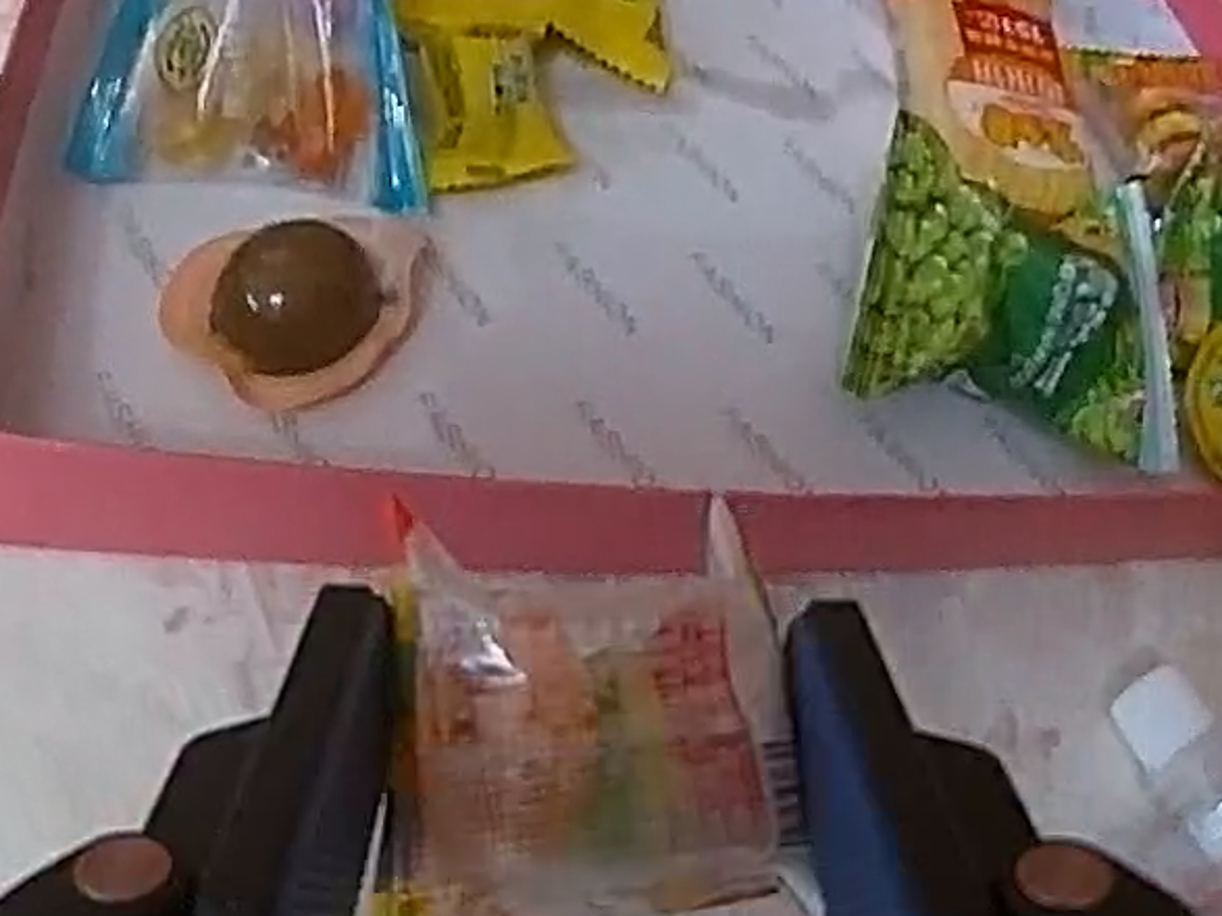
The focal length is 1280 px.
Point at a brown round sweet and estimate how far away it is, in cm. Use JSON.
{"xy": [300, 292], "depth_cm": 20.0}
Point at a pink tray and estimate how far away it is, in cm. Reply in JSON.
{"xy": [59, 255], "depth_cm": 20.8}
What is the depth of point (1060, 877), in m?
0.077
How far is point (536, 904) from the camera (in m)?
0.101
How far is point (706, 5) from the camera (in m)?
0.295
